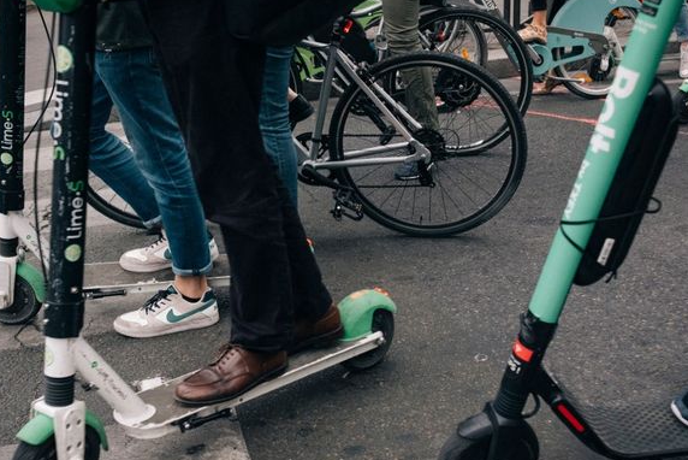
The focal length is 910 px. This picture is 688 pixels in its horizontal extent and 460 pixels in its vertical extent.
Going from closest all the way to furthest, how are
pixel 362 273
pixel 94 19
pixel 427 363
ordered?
pixel 94 19 → pixel 427 363 → pixel 362 273

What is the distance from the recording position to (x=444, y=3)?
219 inches

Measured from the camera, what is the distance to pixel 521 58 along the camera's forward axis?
550 cm

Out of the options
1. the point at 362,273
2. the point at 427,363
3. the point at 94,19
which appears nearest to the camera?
the point at 94,19

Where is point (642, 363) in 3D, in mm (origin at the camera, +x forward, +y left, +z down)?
(2770, -917, 408)

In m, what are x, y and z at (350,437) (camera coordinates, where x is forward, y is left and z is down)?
(2.48, -0.02, 0.57)

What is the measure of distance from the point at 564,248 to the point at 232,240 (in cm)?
88

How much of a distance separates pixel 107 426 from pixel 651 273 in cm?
206

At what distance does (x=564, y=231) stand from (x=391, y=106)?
81.9 inches

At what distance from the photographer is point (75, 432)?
2.11 m

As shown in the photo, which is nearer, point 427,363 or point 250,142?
point 250,142

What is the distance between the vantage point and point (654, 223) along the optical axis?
3940 mm

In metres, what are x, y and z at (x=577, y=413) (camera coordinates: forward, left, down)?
(2.02, -0.52, 0.41)

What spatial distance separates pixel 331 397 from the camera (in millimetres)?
2686

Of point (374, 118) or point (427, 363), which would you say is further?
point (374, 118)

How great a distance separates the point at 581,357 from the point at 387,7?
2382 mm

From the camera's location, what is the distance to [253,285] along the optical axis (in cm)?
237

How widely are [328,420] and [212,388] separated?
370 millimetres

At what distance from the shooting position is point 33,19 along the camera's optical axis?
13.1m

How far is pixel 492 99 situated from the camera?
152 inches

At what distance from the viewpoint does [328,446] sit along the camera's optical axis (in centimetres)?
245

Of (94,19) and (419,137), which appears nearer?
(94,19)

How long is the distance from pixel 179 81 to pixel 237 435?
982mm
